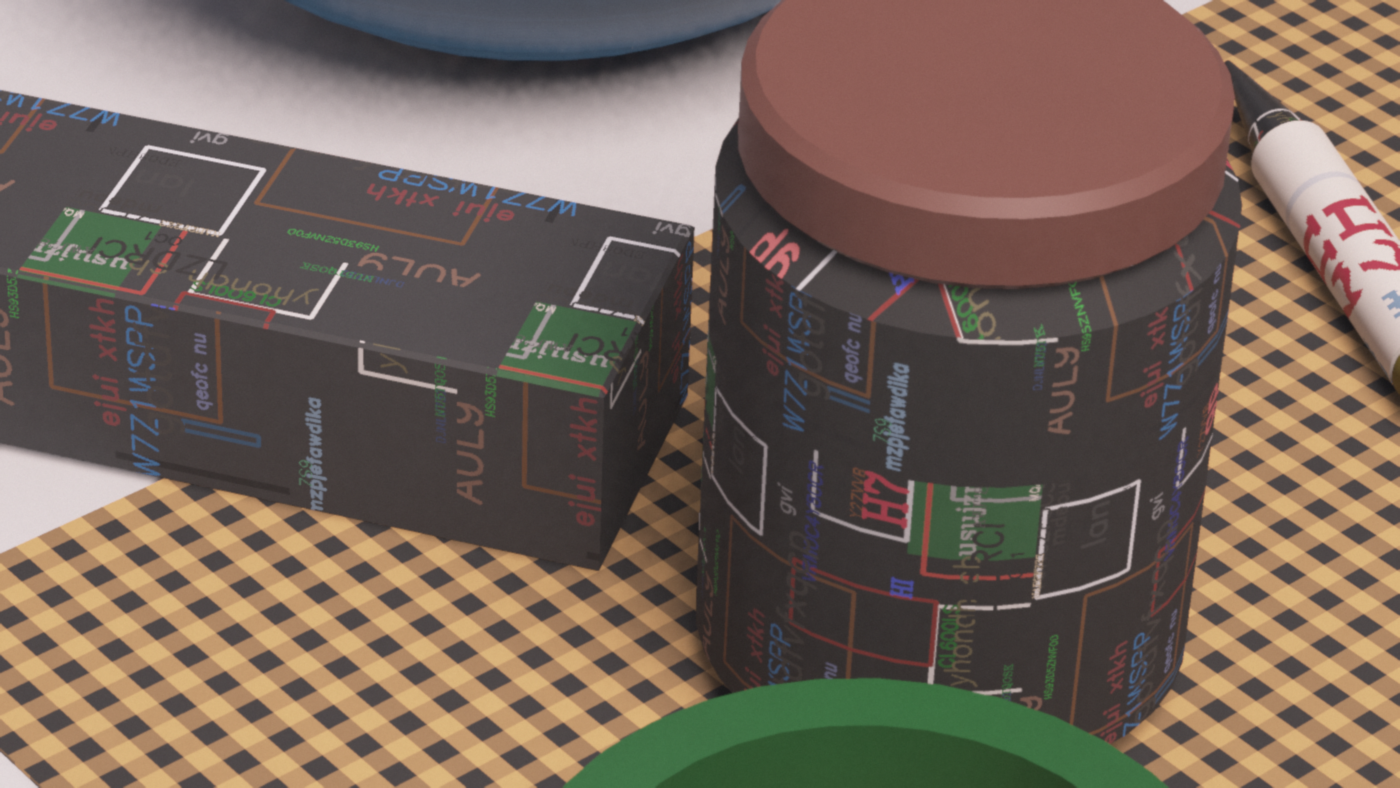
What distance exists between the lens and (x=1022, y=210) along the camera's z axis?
1.961 feet

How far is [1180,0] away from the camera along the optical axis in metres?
0.846

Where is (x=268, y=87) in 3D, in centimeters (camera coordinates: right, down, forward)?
(-7.9, -5.6, 81.0)

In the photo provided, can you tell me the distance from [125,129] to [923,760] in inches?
8.00

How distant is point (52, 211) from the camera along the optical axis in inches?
28.01

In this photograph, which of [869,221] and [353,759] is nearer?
[869,221]

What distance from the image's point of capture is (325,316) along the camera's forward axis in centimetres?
69.1

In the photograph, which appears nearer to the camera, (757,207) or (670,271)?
(757,207)

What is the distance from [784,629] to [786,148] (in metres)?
0.079

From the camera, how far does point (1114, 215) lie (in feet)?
1.974

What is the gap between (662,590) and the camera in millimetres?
696

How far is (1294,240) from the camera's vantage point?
2.560 feet

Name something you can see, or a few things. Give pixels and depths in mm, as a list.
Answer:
- jar (966, 349): 607 mm

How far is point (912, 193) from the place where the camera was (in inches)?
23.59

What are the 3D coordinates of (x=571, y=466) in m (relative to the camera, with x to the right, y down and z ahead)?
(-0.020, 0.011, 0.687)

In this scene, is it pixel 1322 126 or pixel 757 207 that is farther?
pixel 1322 126

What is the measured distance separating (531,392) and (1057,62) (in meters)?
0.105

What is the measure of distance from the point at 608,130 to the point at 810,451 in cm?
18.7
